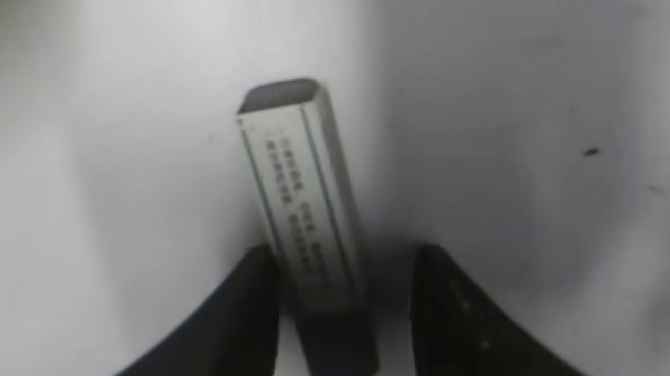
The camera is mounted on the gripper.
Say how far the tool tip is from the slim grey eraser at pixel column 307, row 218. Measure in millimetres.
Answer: 23
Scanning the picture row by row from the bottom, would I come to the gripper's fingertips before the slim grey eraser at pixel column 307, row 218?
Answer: yes
